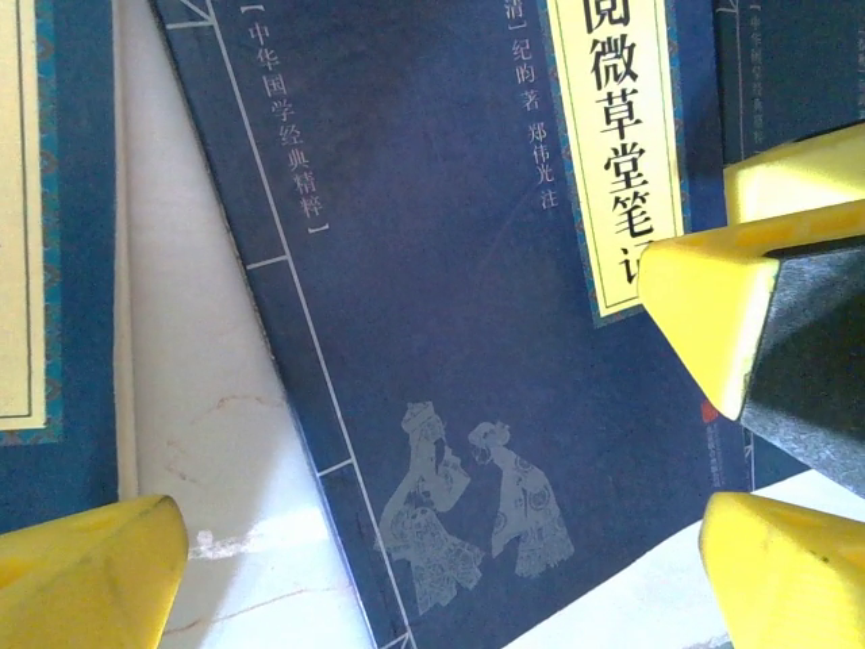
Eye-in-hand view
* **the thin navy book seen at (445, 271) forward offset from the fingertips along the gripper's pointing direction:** 5.4cm
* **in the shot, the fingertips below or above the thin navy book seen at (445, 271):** below
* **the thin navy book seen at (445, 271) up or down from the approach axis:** up
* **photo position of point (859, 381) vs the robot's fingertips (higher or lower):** higher
